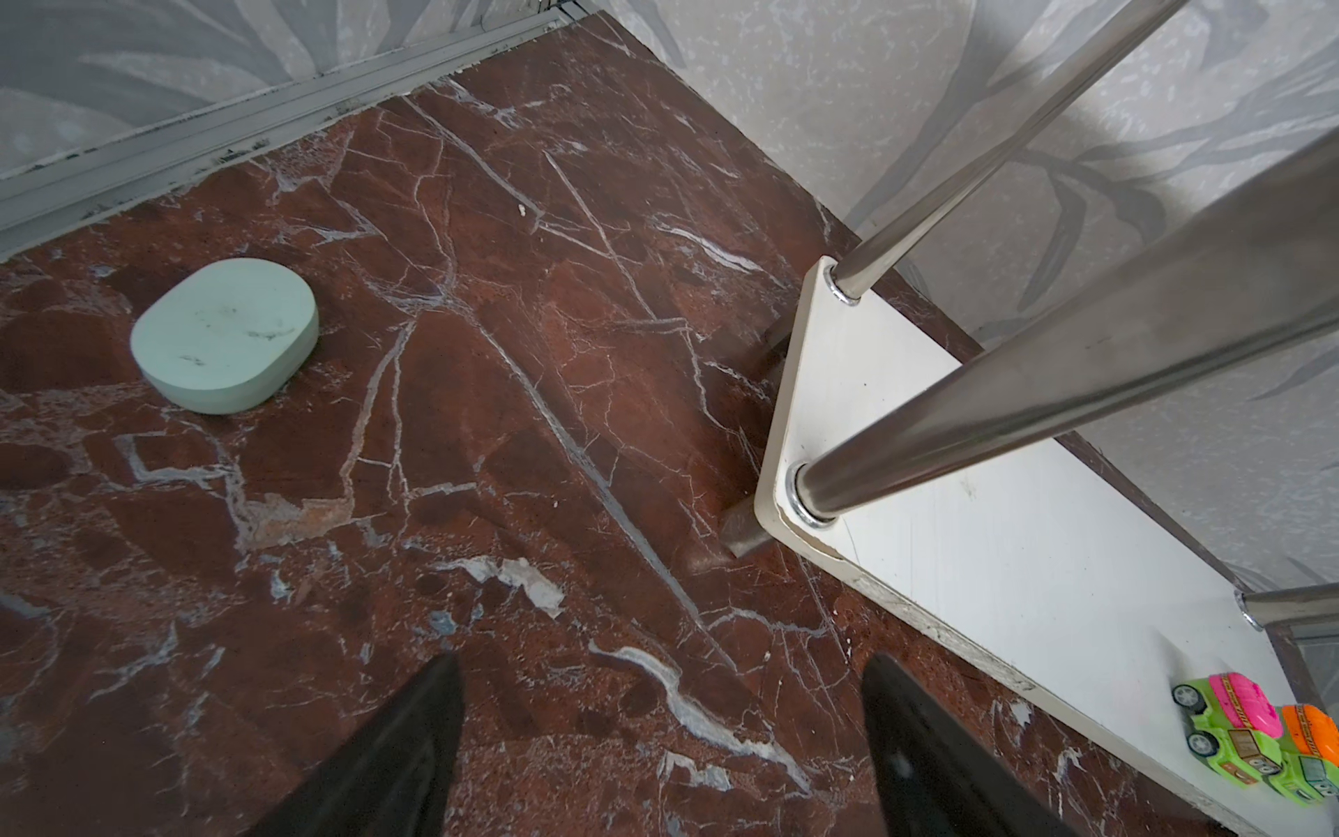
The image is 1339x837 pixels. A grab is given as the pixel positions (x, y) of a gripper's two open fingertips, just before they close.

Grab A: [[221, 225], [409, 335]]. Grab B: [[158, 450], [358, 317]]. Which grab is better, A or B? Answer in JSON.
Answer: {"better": "B", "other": "slips"}

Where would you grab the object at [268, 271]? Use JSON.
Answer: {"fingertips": [[84, 363], [363, 333]]}

